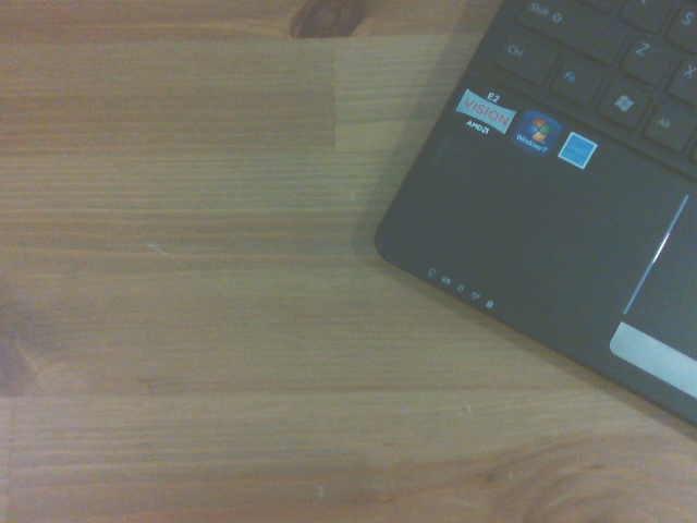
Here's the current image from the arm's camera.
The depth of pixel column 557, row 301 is 9.4 inches.
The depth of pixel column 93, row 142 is 10.3 inches.
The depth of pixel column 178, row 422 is 9.6 inches.
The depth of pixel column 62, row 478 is 9.6 inches.
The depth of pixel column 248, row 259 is 9.9 inches.
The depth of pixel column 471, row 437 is 9.4 inches.
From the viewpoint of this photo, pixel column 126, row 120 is 10.4 inches away.
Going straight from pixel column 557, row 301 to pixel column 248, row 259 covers 4.5 inches.
